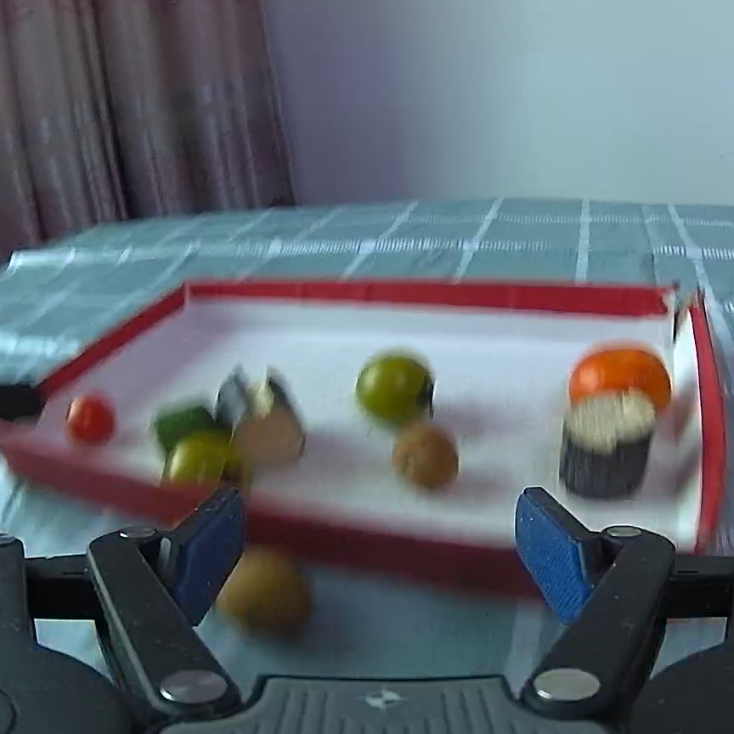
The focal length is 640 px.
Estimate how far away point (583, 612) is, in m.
0.07
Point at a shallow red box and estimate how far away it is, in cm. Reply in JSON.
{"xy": [355, 551], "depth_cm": 19.7}
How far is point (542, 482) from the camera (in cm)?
24.2
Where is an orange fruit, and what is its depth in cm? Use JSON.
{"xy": [620, 375], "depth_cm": 24.8}
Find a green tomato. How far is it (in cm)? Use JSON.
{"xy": [393, 386], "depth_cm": 27.6}
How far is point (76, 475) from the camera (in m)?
0.24
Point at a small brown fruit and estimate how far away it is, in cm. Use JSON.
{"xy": [425, 455], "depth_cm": 23.7}
